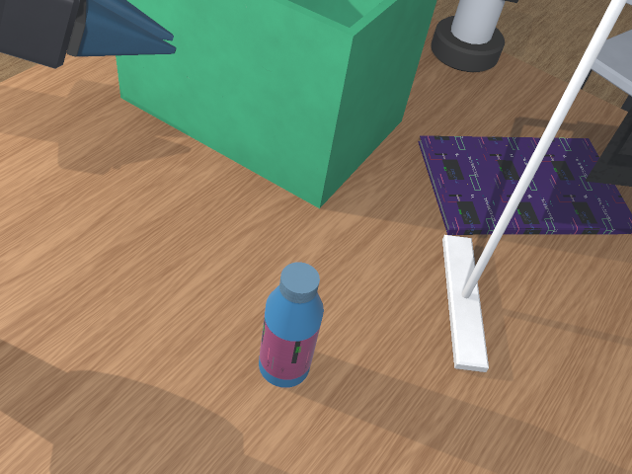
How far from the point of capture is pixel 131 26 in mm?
414

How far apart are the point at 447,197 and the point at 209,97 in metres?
0.293

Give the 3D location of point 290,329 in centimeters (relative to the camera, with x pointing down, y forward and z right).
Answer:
(7.3, 51.4, -2.0)

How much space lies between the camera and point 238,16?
2.051 ft

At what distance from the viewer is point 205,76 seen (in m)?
0.703

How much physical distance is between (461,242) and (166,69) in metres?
0.380

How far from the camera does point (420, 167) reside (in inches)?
31.49

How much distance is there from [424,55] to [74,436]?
703mm

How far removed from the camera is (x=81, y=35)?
0.383 metres

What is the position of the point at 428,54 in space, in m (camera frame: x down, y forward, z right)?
(-0.266, 0.962, 0.163)

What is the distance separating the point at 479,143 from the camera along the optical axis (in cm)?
82.8

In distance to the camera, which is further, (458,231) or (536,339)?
(458,231)

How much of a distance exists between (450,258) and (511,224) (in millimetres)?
97

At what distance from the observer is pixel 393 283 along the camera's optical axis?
26.69 inches

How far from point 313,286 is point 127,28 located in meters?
0.224

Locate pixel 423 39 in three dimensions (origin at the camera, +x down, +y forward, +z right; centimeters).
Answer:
(-22.6, 75.5, 12.2)

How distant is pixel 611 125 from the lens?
902mm

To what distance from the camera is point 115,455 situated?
1.723 ft

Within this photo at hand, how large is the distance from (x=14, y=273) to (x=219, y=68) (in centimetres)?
29.3
